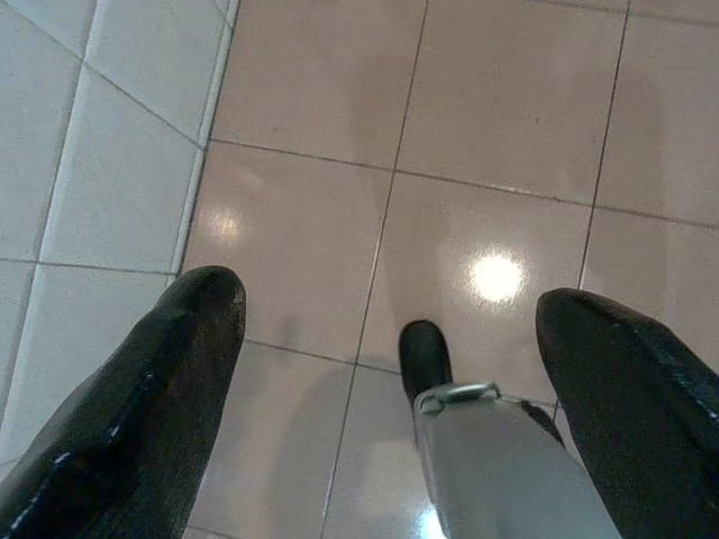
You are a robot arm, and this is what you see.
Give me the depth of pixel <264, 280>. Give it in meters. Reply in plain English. From the lens, pixel <264, 280> is about 0.663 meters away.
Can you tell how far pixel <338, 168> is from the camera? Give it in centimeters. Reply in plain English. The range from the camera to pixel <338, 168> is 66.0 centimeters.
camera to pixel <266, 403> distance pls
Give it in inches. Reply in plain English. Pixel <266, 403> is at a depth of 25.8 inches.
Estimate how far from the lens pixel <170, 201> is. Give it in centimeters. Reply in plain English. In camera coordinates, pixel <170, 201> has a depth of 60.6 centimeters.
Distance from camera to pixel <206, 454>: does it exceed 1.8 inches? Yes
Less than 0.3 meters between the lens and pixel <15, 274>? No
